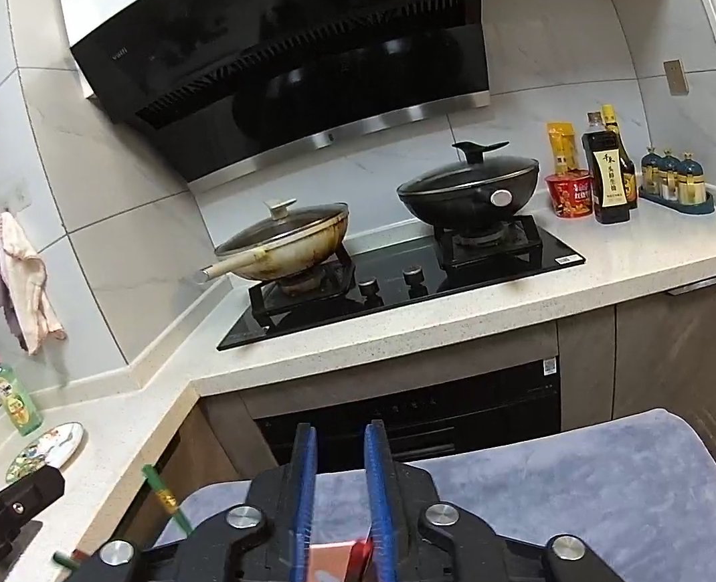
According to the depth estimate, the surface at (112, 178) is 83.5 centimetres from the camera.
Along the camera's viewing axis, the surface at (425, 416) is 73.9 centimetres out.
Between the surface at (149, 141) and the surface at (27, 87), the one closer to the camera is the surface at (27, 87).
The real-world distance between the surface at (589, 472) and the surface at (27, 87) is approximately 112.6 centimetres.
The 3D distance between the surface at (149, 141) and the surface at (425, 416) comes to 100.4 centimetres.
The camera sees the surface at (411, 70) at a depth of 93.5 centimetres.
